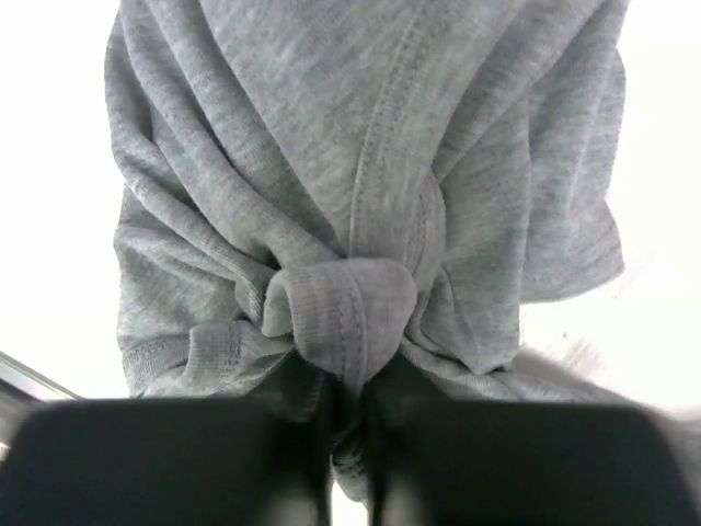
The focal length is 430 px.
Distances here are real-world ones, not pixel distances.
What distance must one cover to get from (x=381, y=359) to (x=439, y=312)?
0.044m

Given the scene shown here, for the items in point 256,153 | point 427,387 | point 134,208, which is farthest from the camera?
point 134,208

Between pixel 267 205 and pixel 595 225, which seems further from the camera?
pixel 595 225

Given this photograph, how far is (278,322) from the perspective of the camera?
0.112m

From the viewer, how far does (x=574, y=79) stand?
118 millimetres

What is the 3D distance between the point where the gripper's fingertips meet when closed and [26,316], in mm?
126

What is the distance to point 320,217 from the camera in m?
0.112

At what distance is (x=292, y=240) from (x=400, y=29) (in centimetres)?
5.5

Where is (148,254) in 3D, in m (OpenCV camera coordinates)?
(-0.064, -0.004, 0.132)

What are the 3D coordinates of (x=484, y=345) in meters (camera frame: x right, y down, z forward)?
(0.043, 0.026, 0.142)

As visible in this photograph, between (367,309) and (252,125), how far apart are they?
55 mm

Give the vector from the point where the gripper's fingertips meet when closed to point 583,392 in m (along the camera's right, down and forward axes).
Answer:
(0.087, 0.027, 0.009)

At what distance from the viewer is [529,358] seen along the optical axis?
157mm

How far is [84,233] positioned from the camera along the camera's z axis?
0.509 ft

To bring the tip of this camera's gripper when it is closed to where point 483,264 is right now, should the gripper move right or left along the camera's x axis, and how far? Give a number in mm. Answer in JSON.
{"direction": "right", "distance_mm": 42}

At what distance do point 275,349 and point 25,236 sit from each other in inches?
4.40

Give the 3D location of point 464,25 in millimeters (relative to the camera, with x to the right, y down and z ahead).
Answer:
(25, -55, 96)

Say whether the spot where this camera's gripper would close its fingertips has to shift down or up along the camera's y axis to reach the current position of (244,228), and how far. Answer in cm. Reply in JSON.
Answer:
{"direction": "up", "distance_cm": 3.0}

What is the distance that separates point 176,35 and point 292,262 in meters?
0.063

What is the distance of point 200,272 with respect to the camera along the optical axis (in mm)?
133

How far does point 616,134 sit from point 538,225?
3.7 cm

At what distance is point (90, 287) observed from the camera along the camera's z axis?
0.160 meters

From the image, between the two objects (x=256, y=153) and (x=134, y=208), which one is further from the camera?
(x=134, y=208)

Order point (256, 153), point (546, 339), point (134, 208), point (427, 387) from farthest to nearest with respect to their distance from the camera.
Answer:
point (546, 339) > point (134, 208) > point (256, 153) > point (427, 387)

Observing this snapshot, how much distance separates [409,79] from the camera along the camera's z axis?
98 millimetres

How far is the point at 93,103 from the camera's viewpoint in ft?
0.473
